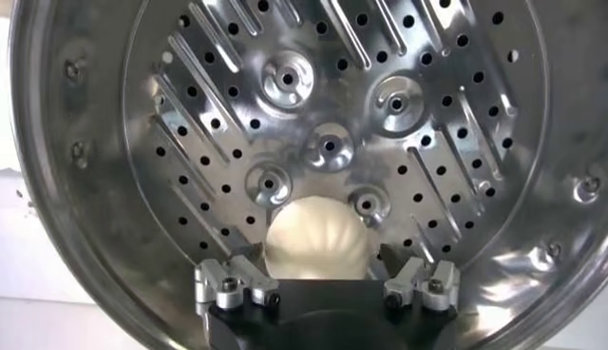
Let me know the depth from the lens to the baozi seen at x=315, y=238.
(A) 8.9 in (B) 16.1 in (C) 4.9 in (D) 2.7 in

A

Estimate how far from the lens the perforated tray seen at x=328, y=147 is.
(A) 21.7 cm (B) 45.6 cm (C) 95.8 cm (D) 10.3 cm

A

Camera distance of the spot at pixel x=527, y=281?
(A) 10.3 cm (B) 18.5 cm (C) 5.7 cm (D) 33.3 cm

B

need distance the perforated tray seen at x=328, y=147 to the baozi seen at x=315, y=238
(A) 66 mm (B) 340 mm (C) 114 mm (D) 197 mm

A

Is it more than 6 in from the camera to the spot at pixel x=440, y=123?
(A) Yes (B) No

A

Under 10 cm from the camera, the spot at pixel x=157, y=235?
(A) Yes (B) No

B

